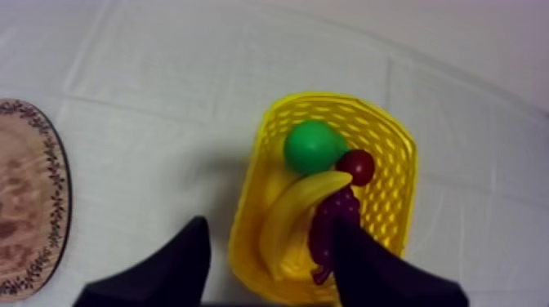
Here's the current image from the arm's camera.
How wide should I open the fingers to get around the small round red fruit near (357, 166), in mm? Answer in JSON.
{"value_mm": 44}
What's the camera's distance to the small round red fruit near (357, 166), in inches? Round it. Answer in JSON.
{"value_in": 14}
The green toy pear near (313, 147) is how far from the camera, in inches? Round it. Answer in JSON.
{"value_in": 14}
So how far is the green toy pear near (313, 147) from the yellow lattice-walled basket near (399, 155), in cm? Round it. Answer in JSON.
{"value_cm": 10}
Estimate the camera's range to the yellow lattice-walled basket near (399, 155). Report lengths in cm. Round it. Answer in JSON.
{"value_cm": 35}
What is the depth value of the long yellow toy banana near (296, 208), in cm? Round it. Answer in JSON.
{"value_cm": 34}
